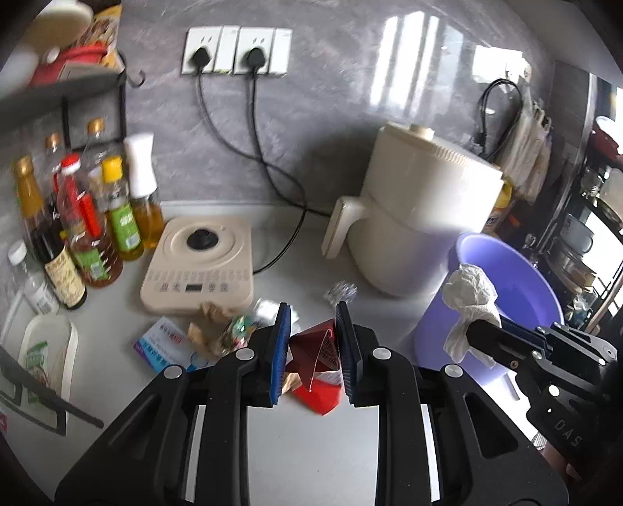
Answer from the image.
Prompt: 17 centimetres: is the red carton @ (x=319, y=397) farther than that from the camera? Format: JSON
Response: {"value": true}

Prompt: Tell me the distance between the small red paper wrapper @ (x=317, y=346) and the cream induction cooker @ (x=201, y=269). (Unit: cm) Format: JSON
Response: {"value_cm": 28.7}

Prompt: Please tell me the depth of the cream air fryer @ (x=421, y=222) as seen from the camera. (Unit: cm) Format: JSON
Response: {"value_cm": 29.8}

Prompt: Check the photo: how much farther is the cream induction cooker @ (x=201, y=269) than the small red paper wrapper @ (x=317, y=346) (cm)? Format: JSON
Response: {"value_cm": 23.3}

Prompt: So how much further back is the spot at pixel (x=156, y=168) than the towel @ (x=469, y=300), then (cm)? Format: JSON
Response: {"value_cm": 26.1}

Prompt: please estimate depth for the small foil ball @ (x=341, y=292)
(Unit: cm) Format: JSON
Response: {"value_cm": 33.1}

